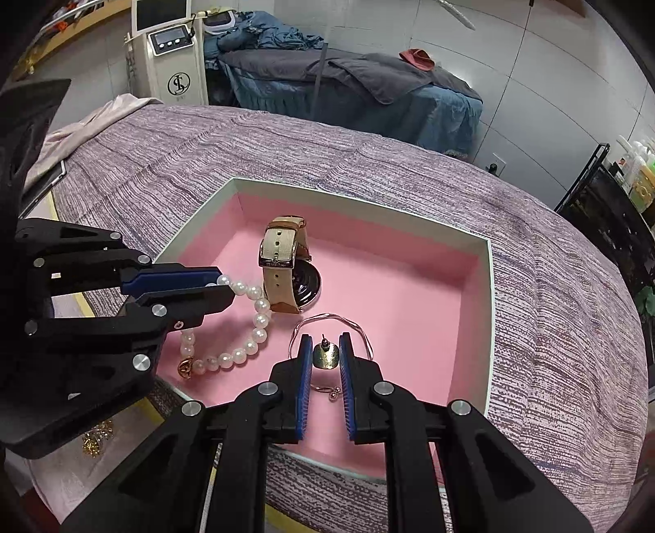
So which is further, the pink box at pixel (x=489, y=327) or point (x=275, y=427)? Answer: the pink box at pixel (x=489, y=327)
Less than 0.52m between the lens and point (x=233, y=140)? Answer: yes
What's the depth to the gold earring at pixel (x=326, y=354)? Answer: 0.122m
